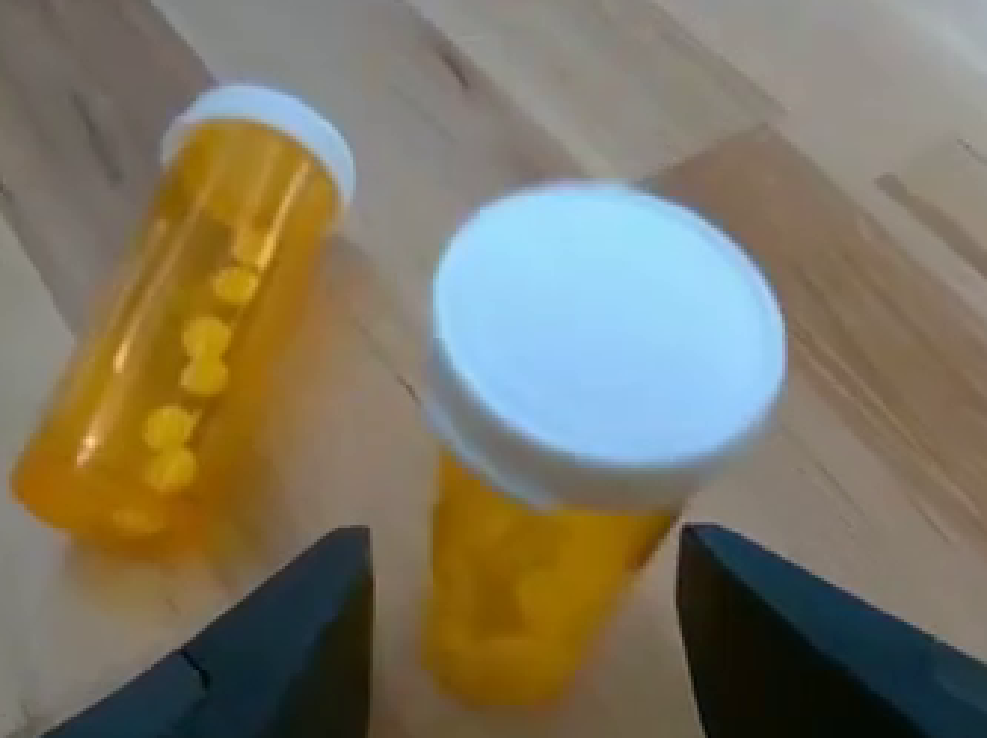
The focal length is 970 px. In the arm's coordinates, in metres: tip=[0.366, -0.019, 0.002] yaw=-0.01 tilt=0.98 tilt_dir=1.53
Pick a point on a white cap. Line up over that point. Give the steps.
White cap: pixel (606, 318)
Going straight down, the gripper lands at: (546, 564)
Gap right in the image ≈ -0.002 m
Gap up in the image ≈ -0.004 m
Image right, in the arm's axes = (cos(yaw), sin(yaw)) = (cos(-0.01), sin(-0.01)) = (1.000, -0.010)
Image up, in the arm's axes = (-sin(yaw), cos(yaw)) = (0.010, 1.000)
Move = gap right * image right + gap up * image up = -0.002 * (1.000, -0.010) + (-0.004) * (0.010, 1.000) = (-0.002, -0.004) m
Goal = tip + move = (0.366, -0.019) + (-0.002, -0.004) = (0.364, -0.023) m
Length of the move = sqrt((-0.002)^2 + (-0.004)^2) = 0.004 m
Already lined up (within 0.02 m)? 0.004 < 0.02, so yes
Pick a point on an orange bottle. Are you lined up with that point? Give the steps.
Orange bottle: pixel (131, 451)
Going straight down, the gripper lands at: (546, 564)
Gap right in the image ≈ -0.050 m
Gap up in the image ≈ 0.015 m
Image right, in the arm's axes = (cos(yaw), sin(yaw)) = (cos(-0.01), sin(-0.01)) = (1.000, -0.010)
Image up, in the arm's axes = (-sin(yaw), cos(yaw)) = (0.010, 1.000)
Move = gap right * image right + gap up * image up = -0.050 * (1.000, -0.010) + 0.015 * (0.010, 1.000) = (-0.050, 0.015) m
Goal = tip + move = (0.366, -0.019) + (-0.050, 0.015) = (0.316, -0.004) m
Length of the move = sqrt((-0.050)^2 + 0.015^2) = 0.052 m
Lined up (within 0.02 m)? 0.052 >= 0.02, so no
